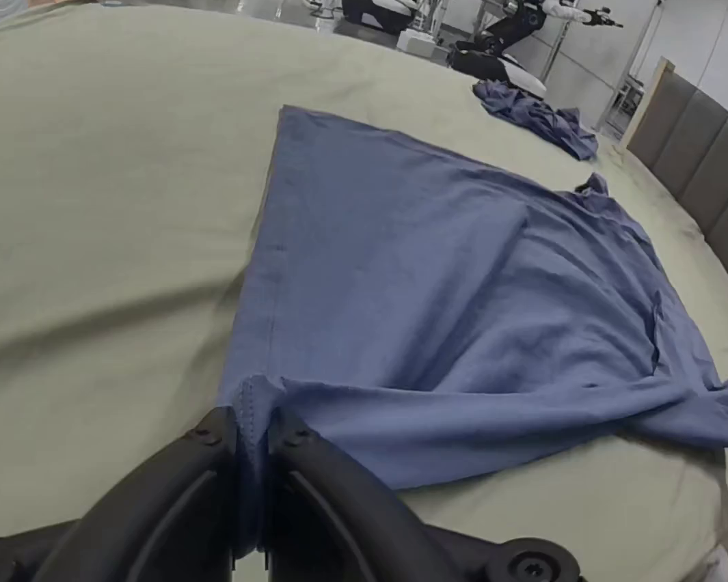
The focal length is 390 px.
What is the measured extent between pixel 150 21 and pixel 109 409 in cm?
82.8

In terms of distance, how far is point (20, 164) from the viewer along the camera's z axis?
0.763 feet

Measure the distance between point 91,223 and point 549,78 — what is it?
398.2 cm

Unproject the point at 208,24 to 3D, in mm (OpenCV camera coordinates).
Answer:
(-304, -577, 654)

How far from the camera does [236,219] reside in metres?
0.283

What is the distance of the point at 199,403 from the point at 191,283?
0.266 feet

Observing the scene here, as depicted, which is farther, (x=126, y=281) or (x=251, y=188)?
(x=251, y=188)

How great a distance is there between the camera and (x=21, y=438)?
0.130 meters

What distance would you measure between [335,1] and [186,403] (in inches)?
192.78

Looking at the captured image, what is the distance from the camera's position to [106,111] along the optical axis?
32.5cm

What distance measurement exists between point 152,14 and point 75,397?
902mm

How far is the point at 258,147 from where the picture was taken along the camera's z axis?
362 millimetres

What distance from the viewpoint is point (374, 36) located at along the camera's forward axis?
3.166 metres

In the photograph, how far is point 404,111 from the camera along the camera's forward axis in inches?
22.55

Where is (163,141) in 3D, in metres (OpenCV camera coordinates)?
(-0.189, -0.145, 0.319)

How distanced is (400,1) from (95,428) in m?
4.543

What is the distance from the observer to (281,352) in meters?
0.212

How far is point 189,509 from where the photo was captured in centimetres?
6.6

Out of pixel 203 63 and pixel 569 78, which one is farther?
pixel 569 78

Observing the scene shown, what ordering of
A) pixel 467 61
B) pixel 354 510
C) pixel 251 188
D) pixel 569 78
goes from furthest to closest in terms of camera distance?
pixel 569 78 → pixel 467 61 → pixel 251 188 → pixel 354 510

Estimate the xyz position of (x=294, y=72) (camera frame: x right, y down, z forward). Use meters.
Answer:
(-0.097, -0.354, 0.556)

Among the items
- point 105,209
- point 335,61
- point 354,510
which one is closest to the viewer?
point 354,510

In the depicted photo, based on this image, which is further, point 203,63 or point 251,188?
point 203,63
